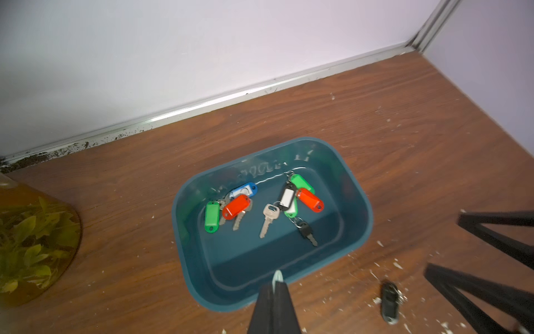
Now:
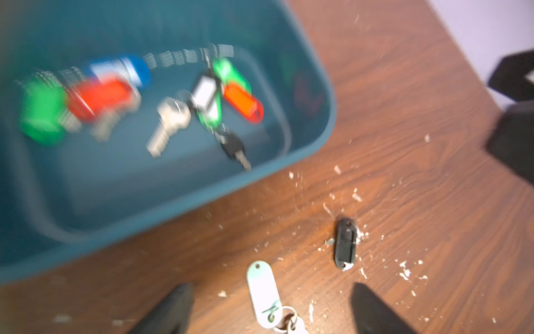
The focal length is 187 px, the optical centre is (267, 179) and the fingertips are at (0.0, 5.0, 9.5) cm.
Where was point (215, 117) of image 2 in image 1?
[294, 212]
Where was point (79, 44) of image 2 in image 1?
[229, 184]
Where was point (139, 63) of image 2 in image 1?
[253, 185]
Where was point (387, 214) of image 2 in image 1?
[426, 280]
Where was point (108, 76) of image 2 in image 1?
[239, 196]
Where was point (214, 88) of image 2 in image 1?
[292, 194]
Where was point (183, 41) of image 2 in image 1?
[275, 169]
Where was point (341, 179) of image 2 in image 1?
[384, 251]
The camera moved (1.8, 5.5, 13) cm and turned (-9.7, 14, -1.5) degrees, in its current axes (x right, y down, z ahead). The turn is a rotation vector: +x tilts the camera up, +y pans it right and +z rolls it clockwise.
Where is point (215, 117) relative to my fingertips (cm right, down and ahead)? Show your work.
In image 1: (294, 212)
Lens distortion: small, but non-square pixels can throw off triangulation
Estimated depth ≈ 18.4 cm
Right of the camera ≈ -5.1 cm
Down from the camera ≈ -5.7 cm
From the fingertips = (right, down, depth) - fingertips = (-5.1, -5.7, 18.4) - (0.0, 5.0, 9.5) = (-5.1, -10.7, 8.9) cm
Is that point where the fingertips would close? no
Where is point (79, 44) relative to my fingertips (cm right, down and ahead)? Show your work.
In image 1: (229, 184)
Lens distortion: small, but non-square pixels can throw off triangulation
Estimated depth ≈ 15.1 cm
Right of the camera ≈ -15.1 cm
Down from the camera ≈ -10.3 cm
From the fingertips = (right, down, depth) - fingertips = (-15.1, -10.3, 15.1) - (0.0, 5.0, 9.5) = (-15.1, -15.3, 5.6) cm
Is that point where the fingertips would close? no
